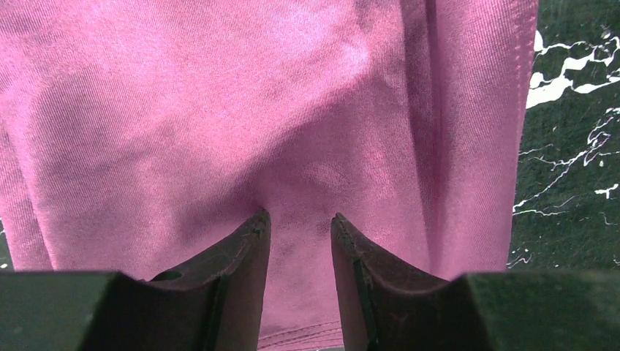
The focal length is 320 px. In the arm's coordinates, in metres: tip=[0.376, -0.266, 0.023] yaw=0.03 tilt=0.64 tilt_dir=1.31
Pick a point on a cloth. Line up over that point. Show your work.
Cloth: at (197, 111)
Where the gripper would land: (298, 213)
Offset right in the picture: about -0.043 m
Offset up in the picture: about 0.048 m
Picture right, in the arm's axes = (cos(yaw), sin(yaw)) = (cos(0.03), sin(0.03)) = (1.000, 0.030)
Picture up, in the arm's axes = (-sin(yaw), cos(yaw)) = (-0.030, 1.000)
Move = offset right * picture right + offset up * picture up = -0.043 * (1.000, 0.030) + 0.048 * (-0.030, 1.000) = (-0.044, 0.047) m
New position = tip + move = (0.376, -0.266) + (-0.044, 0.047) = (0.332, -0.219) m
Length of the move = sqrt((-0.044)^2 + 0.047^2) = 0.064 m
Lined up to begin with (within 0.02 m)? 0.064 >= 0.02, so no
